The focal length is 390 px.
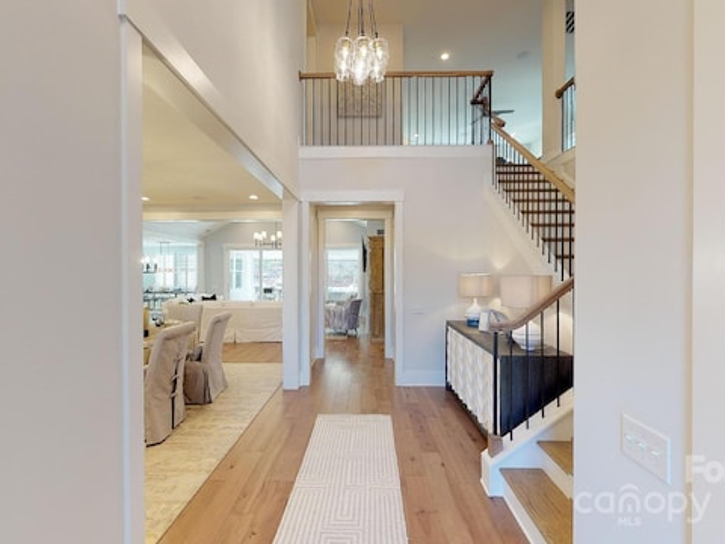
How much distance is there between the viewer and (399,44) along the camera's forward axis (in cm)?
696

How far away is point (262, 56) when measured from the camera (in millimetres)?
3381

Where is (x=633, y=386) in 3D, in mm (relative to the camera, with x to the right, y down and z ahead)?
(768, 324, 1132)

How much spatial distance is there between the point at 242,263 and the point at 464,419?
11.3 m

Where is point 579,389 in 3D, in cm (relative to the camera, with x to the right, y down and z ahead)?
(77, 42, 143)

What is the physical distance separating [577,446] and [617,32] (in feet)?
4.51

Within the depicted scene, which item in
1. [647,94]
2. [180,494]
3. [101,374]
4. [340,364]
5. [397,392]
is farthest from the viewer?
[340,364]

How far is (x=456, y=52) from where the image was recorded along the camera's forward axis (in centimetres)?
789

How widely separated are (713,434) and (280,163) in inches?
153

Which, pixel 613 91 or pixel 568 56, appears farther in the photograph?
pixel 568 56

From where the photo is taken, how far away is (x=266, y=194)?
604 cm

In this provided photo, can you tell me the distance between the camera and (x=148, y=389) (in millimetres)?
3386

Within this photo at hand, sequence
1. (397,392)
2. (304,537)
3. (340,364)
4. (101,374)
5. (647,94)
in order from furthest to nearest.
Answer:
(340,364) > (397,392) > (304,537) > (101,374) > (647,94)

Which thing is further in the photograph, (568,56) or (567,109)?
(568,56)

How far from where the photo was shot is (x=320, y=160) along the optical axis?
524 centimetres

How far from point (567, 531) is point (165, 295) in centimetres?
1264

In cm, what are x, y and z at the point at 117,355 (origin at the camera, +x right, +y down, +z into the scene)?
(-85, 29, 135)

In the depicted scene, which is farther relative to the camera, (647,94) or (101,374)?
(101,374)

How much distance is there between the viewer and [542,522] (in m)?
2.15

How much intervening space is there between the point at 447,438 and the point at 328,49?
6722 millimetres

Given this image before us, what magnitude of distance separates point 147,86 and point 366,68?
8.27 ft

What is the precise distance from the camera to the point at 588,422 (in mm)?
1367

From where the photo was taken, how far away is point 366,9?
6.48m
